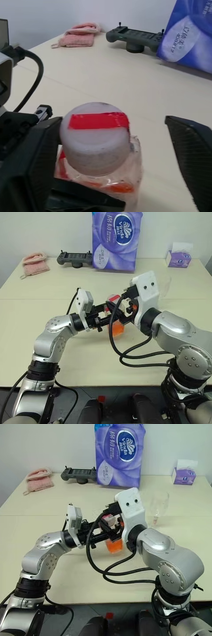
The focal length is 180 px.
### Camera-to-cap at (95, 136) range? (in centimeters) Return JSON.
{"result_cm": 8.6}

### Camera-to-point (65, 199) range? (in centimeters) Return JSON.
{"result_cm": 10.9}

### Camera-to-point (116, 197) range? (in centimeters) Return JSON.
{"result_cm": 11.4}

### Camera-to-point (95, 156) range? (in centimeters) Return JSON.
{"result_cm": 8.6}

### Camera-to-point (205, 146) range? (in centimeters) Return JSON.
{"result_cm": 6.9}

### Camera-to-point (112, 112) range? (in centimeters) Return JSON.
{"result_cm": 9.6}

